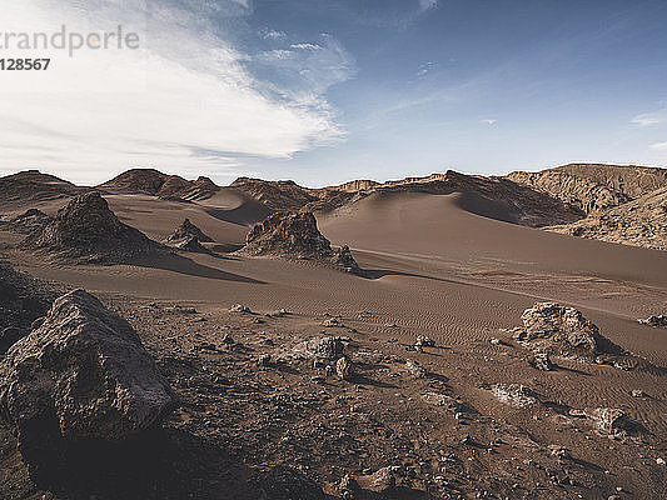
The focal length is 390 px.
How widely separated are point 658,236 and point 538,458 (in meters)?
26.5

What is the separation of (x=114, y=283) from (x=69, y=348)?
7151 mm

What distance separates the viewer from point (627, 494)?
10.0 feet

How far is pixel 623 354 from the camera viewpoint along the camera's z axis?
556 centimetres

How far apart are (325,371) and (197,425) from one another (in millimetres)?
1763

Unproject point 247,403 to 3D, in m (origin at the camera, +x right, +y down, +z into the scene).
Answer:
(-0.82, 1.46, 3.72)

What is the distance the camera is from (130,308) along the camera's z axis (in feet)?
22.4

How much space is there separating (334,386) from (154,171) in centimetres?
6805

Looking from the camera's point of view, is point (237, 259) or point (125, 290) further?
point (237, 259)

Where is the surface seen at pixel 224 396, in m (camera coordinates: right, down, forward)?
(-1.05, 1.42, 3.78)

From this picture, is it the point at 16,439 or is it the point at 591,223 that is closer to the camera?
the point at 16,439

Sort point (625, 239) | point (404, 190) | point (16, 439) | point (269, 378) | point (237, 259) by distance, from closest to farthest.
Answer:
1. point (16, 439)
2. point (269, 378)
3. point (237, 259)
4. point (625, 239)
5. point (404, 190)

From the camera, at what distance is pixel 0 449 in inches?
90.8

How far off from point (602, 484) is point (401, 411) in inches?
66.2

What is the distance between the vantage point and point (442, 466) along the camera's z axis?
123 inches

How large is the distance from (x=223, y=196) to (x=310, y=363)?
49725 mm

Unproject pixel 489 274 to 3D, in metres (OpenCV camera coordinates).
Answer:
(6.47, 1.01, 16.20)

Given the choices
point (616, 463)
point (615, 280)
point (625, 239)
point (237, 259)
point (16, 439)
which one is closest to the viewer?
point (16, 439)

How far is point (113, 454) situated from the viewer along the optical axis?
2283mm

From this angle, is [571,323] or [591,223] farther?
[591,223]

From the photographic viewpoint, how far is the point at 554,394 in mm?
4520

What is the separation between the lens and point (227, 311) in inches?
278

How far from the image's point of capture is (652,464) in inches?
135
